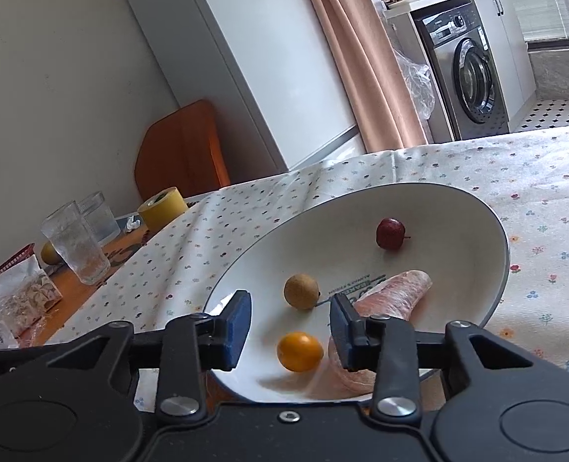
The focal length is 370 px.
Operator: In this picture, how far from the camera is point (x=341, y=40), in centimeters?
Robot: 106.2 cm or so.
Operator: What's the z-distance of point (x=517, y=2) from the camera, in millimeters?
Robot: It's 1788 mm away.
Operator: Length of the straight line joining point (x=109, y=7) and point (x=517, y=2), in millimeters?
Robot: Best guess: 2485 mm.
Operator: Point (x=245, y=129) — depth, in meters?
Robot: 1.075 m.
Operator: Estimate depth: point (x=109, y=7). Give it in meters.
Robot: Around 1.121 m.
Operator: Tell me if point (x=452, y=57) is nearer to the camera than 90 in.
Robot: yes
